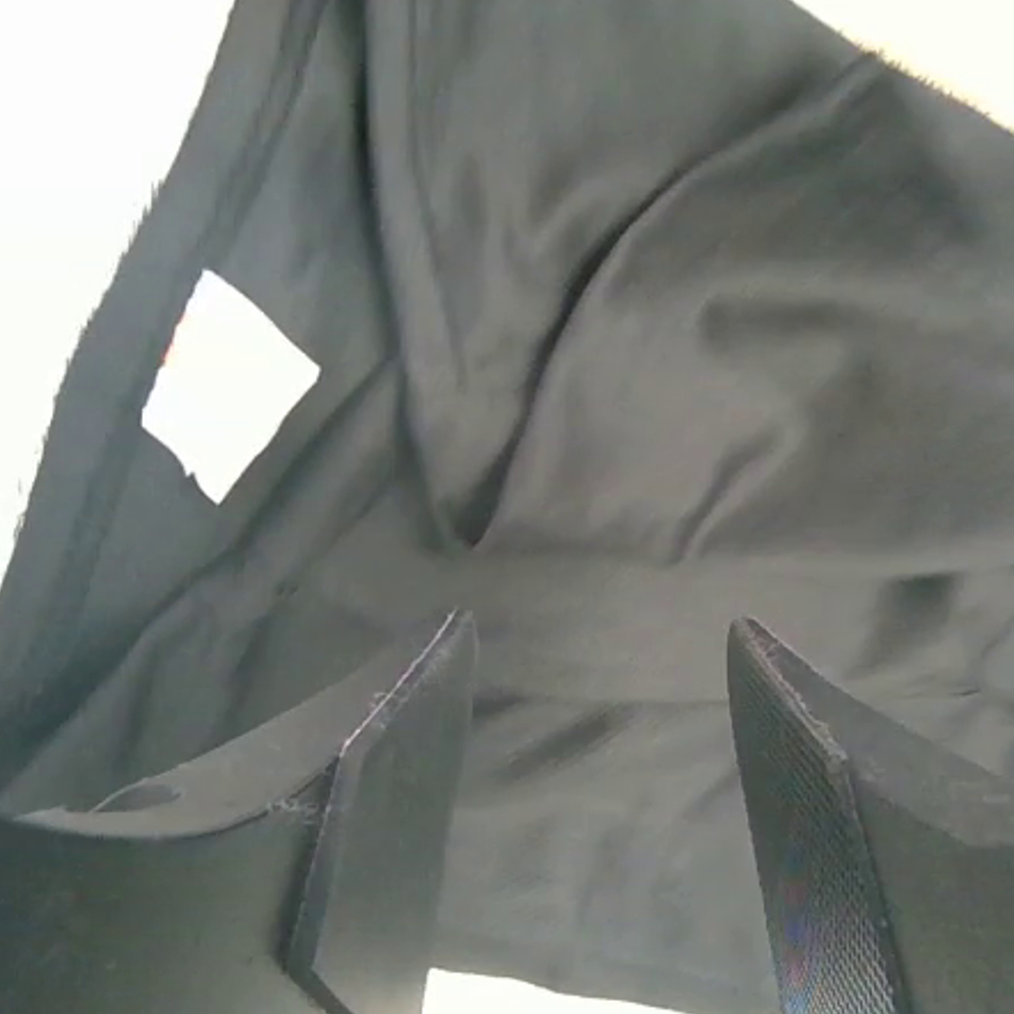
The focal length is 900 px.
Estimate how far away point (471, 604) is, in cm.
18.8
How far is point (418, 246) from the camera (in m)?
0.164
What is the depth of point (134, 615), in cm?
16.7
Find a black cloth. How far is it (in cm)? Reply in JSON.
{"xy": [698, 324], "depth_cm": 18.4}
